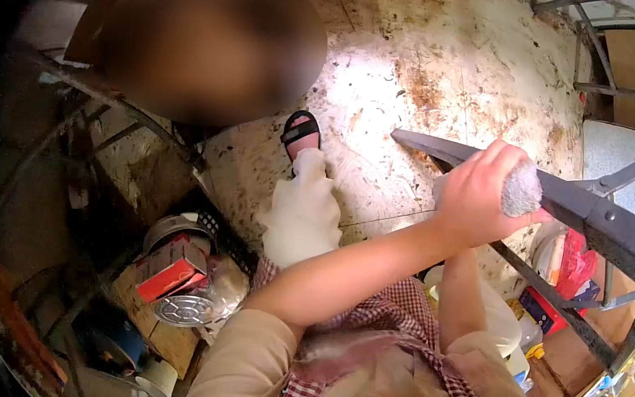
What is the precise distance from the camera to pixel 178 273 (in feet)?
1.67

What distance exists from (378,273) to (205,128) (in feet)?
2.10

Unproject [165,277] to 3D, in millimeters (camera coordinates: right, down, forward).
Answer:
(-371, 177, 506)

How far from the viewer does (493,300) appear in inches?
19.75

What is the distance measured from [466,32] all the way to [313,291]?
83.5cm

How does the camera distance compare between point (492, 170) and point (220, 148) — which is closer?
point (492, 170)

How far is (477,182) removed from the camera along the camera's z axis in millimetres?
197

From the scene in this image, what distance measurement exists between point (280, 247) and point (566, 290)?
46.69 inches

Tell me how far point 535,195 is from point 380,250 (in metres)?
0.15

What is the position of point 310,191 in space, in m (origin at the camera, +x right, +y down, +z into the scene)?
(-0.010, -0.011, 0.385)

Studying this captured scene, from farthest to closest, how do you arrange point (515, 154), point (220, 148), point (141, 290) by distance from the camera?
point (220, 148), point (141, 290), point (515, 154)

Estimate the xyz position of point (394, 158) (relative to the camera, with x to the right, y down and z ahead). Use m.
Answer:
(0.221, -0.119, 0.709)

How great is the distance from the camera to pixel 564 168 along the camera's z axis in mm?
689

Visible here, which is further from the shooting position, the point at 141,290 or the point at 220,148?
the point at 220,148

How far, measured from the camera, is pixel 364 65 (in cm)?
62.1

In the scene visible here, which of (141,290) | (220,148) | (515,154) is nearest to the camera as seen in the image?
(515,154)

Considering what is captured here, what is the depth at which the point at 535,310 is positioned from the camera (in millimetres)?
783

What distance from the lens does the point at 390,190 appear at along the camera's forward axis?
73.9 cm

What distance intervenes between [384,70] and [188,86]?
0.57 metres

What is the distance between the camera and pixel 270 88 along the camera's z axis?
63.9 centimetres

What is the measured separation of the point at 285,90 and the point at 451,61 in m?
0.49

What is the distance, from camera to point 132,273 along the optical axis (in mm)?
570
